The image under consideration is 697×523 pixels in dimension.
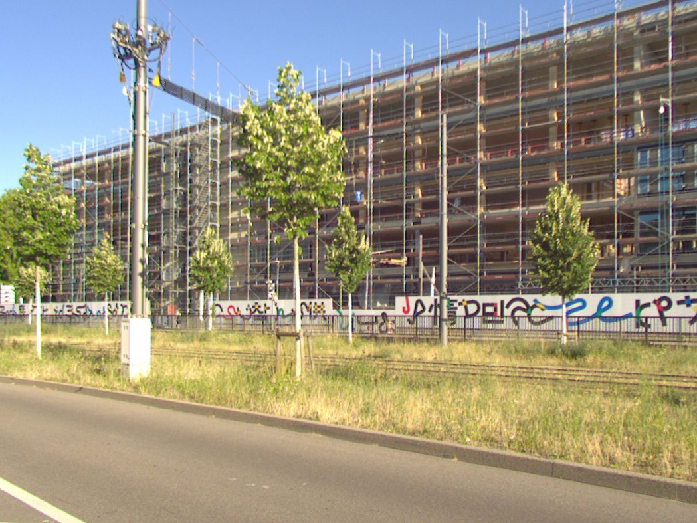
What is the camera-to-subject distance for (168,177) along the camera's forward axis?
230ft

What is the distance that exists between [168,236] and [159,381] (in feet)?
199

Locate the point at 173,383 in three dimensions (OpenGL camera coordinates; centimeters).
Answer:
(-312, -212, -1160)

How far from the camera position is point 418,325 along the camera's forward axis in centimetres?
4369

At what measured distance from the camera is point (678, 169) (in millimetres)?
40217

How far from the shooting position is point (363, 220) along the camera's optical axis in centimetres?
5607

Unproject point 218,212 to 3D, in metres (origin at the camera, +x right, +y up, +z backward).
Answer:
(-13.18, 4.73, -66.67)

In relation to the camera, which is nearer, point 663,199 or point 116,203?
point 663,199

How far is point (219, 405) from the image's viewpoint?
965 cm

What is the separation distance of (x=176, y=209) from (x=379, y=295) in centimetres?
2830

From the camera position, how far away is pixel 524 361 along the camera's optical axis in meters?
22.9

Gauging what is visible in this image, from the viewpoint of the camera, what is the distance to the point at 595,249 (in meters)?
24.4

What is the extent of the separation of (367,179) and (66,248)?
39023 millimetres

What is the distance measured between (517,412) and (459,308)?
1309 inches

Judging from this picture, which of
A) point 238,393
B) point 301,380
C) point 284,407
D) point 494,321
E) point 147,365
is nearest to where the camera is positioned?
point 284,407

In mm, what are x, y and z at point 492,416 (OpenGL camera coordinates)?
(1880, -1970, -8658)

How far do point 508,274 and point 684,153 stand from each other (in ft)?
43.0

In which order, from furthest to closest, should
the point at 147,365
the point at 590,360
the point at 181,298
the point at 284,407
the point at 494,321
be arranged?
the point at 181,298 > the point at 494,321 > the point at 590,360 > the point at 147,365 > the point at 284,407

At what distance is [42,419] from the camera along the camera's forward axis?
9008mm

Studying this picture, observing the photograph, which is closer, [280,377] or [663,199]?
[280,377]

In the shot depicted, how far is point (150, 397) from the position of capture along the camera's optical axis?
10.6 metres

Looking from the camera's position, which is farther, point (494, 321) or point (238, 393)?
point (494, 321)

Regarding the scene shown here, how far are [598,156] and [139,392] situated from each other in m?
40.2
